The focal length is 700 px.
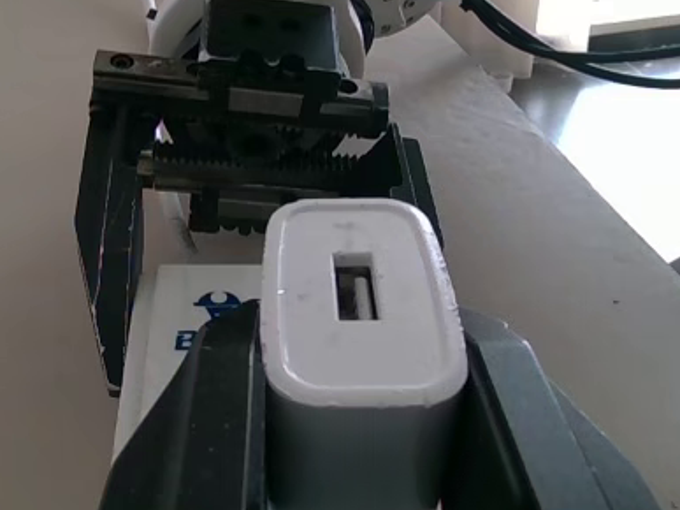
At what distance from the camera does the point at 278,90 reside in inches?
6.63

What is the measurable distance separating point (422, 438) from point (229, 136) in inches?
4.78

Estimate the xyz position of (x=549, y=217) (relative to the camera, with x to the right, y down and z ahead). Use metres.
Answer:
(0.072, -0.013, 0.249)

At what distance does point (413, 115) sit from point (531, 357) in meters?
0.24

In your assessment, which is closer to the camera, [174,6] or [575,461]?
[575,461]

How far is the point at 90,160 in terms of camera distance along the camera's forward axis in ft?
0.55

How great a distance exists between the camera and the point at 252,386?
0.07 m

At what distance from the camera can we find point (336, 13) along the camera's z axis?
0.18 m

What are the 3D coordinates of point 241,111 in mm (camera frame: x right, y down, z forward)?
(-24, -35, 171)

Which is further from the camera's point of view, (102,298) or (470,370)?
(102,298)

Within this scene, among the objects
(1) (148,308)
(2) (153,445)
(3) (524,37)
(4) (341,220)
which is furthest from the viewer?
(3) (524,37)

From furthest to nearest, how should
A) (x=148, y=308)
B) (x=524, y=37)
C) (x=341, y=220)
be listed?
(x=524, y=37)
(x=148, y=308)
(x=341, y=220)

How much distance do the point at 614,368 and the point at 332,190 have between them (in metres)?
0.09

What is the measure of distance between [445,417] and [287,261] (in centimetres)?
2.8

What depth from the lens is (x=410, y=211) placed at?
3.79 inches

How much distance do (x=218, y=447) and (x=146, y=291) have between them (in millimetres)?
100

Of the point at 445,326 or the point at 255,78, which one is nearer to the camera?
the point at 445,326

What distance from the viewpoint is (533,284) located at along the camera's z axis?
0.726ft

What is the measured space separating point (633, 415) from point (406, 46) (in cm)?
24.3

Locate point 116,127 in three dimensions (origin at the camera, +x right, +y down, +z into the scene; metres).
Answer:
(-0.055, -0.032, 0.169)

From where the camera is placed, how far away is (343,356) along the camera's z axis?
0.07 m

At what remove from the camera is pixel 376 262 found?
0.287ft

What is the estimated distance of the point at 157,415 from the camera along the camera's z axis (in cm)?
6.9
